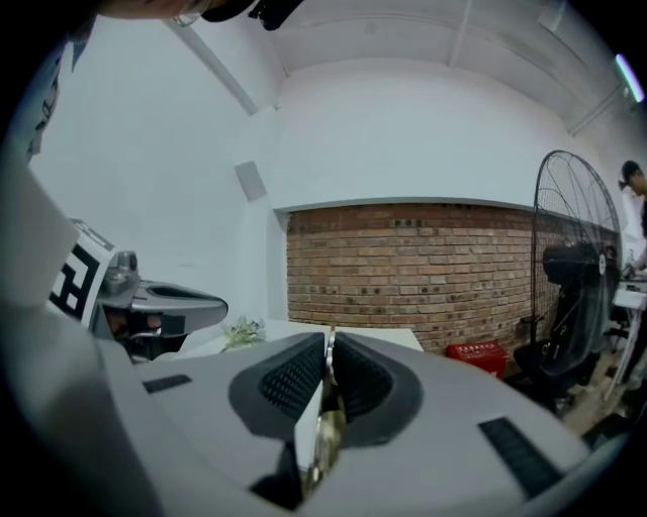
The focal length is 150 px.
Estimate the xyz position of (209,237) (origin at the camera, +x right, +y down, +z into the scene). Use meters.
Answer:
(-0.562, -0.089, 0.628)

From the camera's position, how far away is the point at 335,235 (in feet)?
3.156

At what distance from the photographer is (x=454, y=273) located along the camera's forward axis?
78.3 centimetres

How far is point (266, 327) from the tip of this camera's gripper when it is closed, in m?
0.717

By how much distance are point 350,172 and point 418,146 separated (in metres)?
0.462

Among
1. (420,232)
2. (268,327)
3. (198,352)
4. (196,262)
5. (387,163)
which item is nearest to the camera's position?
(198,352)

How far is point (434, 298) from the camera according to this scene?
2.631 ft

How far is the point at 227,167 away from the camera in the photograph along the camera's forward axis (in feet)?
2.305

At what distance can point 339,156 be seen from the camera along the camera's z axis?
82.6 centimetres

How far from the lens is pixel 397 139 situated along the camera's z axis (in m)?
0.756

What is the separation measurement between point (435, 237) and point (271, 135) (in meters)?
1.258

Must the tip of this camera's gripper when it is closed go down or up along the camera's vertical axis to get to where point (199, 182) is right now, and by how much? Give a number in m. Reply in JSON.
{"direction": "up", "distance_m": 0.399}

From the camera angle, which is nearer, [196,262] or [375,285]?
[196,262]

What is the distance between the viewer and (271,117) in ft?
2.694

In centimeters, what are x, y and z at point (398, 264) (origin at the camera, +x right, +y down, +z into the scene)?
(43.1, 4.7, 86.5)

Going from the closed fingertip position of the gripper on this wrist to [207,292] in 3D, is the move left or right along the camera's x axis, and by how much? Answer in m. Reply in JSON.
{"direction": "left", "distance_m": 0.552}

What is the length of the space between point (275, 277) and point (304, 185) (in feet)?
1.926

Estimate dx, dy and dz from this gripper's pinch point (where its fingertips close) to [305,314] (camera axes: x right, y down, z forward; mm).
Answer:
(-132, 334, 863)

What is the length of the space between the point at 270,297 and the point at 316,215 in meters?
0.596

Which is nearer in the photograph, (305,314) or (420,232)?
(420,232)

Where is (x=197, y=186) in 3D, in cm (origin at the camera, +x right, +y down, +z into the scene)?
(-59.6, -32.4, 54.5)

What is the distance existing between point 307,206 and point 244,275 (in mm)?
561

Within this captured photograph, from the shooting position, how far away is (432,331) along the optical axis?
786 mm

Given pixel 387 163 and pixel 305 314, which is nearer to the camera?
pixel 387 163

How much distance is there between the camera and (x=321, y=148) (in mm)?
852

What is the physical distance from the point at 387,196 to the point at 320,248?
50.5 centimetres

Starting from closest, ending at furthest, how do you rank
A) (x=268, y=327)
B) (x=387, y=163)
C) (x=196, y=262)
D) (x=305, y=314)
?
(x=196, y=262)
(x=268, y=327)
(x=387, y=163)
(x=305, y=314)
